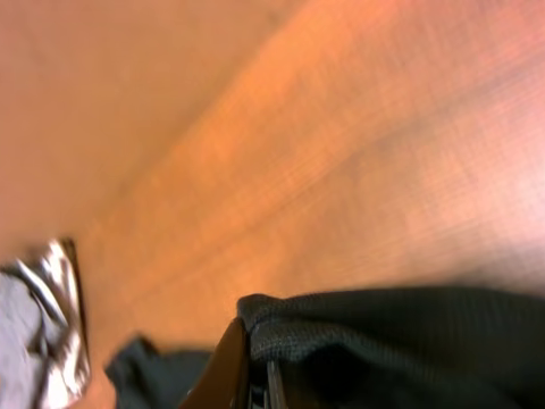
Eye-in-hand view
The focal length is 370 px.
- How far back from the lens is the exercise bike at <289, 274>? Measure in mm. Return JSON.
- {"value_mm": null}
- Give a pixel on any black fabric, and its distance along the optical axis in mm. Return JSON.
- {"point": [419, 340], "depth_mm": 208}
